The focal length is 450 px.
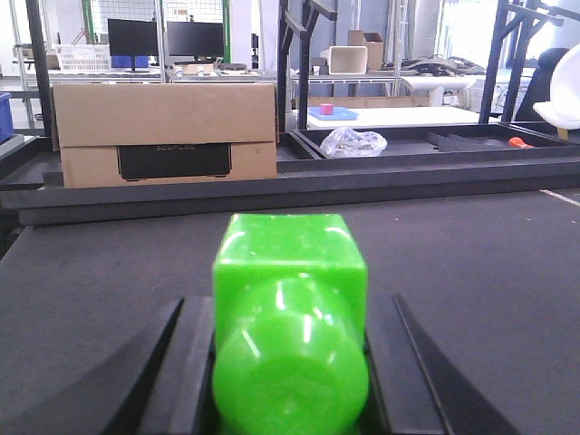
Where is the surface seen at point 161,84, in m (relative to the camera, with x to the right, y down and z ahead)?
(-0.245, -0.235, 0.923)

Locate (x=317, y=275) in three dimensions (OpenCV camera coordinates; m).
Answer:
(0.008, 0.016, 0.089)

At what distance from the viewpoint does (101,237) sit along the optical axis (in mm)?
889

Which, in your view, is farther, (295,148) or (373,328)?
(295,148)

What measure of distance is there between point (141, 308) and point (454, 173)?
0.820m

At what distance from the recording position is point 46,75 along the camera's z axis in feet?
5.753

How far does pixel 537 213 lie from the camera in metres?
1.035

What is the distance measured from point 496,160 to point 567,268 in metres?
0.620

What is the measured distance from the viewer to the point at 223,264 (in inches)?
3.55

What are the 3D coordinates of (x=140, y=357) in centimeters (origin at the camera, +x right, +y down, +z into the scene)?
(-2.7, 3.1, 8.5)

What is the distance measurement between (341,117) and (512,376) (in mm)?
1899

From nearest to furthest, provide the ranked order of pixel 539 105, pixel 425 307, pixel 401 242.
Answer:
pixel 425 307, pixel 401 242, pixel 539 105

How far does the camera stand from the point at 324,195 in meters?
1.061

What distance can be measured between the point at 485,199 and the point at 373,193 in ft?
0.932

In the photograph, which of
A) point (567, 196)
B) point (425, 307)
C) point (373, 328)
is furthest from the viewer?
point (567, 196)

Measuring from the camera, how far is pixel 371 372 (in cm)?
8.3

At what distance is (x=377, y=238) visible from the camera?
2.947 feet

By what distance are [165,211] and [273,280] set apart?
0.931 metres

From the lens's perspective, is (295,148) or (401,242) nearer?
(401,242)

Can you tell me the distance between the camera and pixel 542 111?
5.435ft

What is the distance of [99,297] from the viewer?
692 mm

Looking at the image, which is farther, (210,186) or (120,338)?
(210,186)

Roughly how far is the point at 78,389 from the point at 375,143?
178.4 cm
